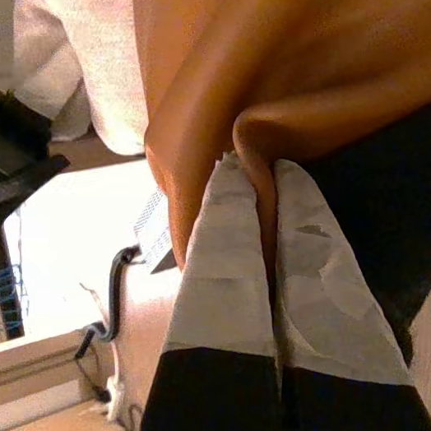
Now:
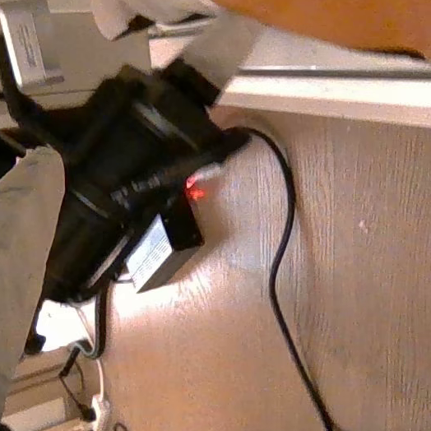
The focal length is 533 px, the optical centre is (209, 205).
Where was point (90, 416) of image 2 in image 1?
[105, 397]
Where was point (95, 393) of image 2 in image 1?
[110, 375]
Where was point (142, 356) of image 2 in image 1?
[154, 339]
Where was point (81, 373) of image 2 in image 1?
[96, 355]
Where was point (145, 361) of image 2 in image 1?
[158, 343]
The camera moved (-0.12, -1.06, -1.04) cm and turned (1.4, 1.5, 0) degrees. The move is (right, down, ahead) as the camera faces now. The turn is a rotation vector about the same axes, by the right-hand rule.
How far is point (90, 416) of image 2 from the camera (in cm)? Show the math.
Same point in image 1: (105, 397)
Lens distortion: small
Corrected for the turn = (105, 397) rotated by (-1.4, -1.5, 0) degrees = (89, 413)
Parallax in y = 413 - 416 = -3 px, too small to triangulate
Depth ≈ 147.3 cm
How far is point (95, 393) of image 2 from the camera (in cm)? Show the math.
Same point in image 1: (110, 375)
Lens distortion: small
Corrected for the turn = (110, 375) rotated by (-1.4, -1.5, 0) degrees = (95, 390)
Parallax in y = 390 - 393 = -3 px, too small to triangulate
Depth ≈ 145.8 cm
